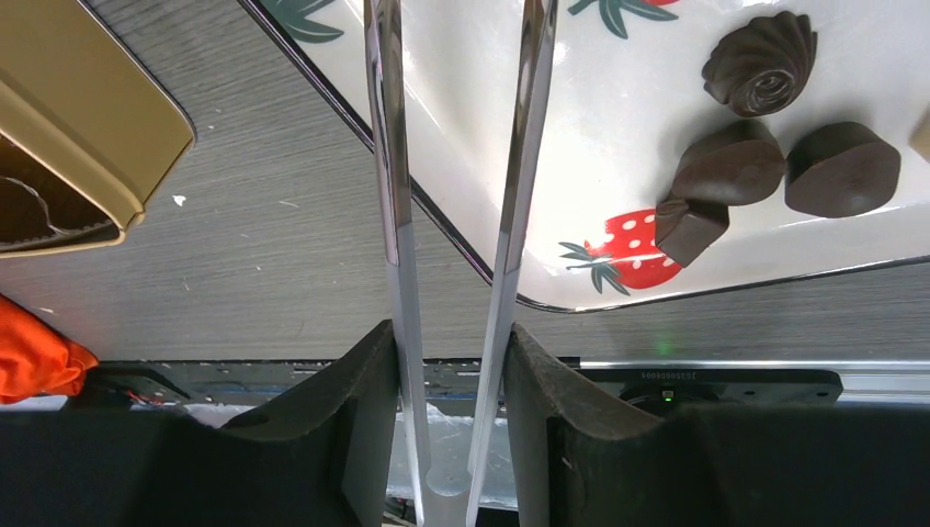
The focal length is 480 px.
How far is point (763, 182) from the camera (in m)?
0.16
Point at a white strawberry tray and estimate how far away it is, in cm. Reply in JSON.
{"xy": [634, 109], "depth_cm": 16.5}
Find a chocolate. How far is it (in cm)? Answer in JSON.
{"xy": [843, 164], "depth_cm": 14.9}
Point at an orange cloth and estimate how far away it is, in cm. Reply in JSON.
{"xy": [46, 362], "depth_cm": 46.1}
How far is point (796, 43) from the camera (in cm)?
13.0
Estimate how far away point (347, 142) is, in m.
0.20
